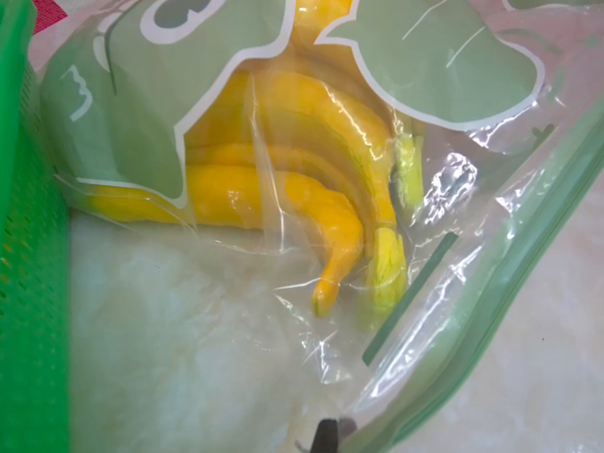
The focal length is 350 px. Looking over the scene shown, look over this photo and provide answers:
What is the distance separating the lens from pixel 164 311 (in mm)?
203

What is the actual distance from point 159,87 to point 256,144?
0.051m

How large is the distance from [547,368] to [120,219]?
0.259m

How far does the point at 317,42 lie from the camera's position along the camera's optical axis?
0.160 metres

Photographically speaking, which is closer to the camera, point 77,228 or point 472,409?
point 472,409

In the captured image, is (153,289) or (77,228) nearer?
(153,289)

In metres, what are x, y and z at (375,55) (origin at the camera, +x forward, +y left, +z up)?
(0.154, -0.033, 0.071)

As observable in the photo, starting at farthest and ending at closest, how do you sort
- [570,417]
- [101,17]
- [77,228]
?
[77,228] → [101,17] → [570,417]

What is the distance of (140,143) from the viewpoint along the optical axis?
0.195 m

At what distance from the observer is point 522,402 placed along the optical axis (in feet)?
0.490

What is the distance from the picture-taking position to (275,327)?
18.8 centimetres

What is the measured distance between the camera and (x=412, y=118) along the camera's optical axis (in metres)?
0.153

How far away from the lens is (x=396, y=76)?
15.3 centimetres

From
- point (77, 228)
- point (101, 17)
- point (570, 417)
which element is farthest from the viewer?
point (77, 228)

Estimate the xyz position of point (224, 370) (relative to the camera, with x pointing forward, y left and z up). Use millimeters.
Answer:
(179, 38, -69)

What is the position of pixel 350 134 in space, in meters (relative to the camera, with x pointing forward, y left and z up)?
(0.155, -0.022, 0.038)

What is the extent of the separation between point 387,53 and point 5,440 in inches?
7.61

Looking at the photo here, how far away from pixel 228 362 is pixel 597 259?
0.699 feet

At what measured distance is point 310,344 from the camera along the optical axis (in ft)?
0.590

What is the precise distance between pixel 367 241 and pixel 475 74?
0.284 ft

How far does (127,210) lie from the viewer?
0.749 ft

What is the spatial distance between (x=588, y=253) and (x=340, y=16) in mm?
184

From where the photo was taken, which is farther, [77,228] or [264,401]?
[77,228]
